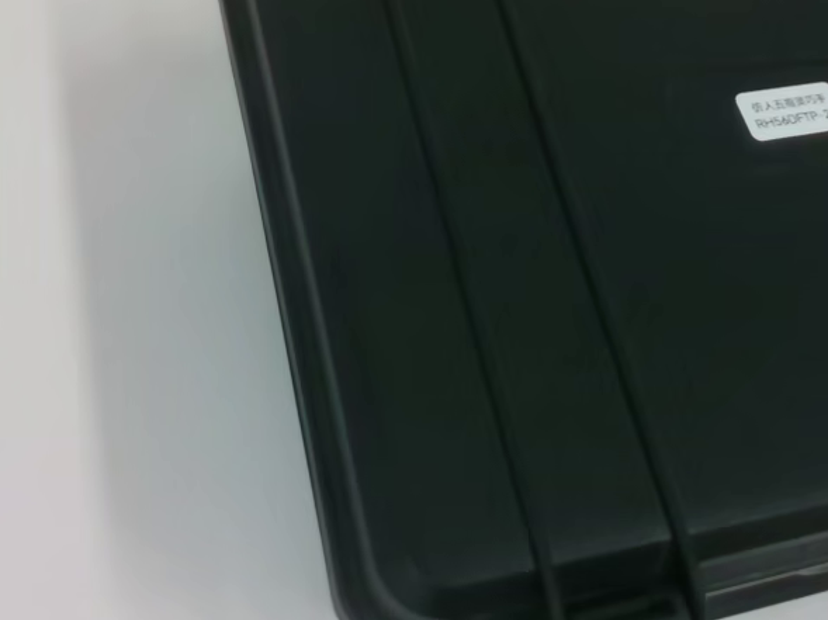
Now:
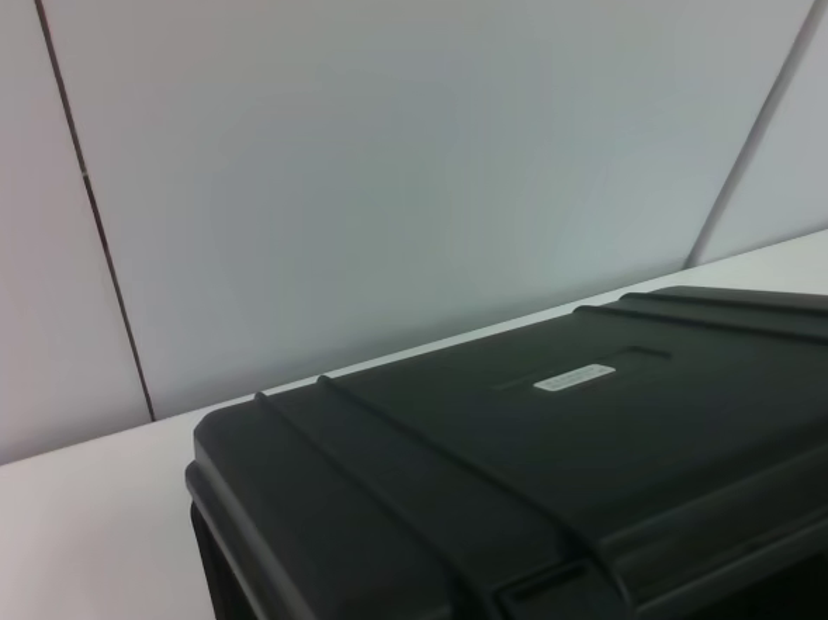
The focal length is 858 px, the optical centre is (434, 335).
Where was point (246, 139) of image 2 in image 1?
out of view
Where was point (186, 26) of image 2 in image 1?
out of view
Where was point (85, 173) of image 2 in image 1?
out of view
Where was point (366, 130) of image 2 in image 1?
out of view
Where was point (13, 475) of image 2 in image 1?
out of view
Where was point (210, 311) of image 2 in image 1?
out of view
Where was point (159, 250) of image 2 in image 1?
out of view
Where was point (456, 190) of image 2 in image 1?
out of view
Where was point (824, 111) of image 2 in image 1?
out of view
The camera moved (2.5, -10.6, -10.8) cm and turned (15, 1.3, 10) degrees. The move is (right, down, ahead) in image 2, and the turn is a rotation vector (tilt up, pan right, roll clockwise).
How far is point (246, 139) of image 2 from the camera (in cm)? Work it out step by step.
In image 1: out of view, so can't triangulate
Depth by eye ≈ 40.4 cm
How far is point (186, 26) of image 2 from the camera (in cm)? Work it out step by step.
In image 1: out of view, so can't triangulate
Depth by eye ≈ 35.4 cm
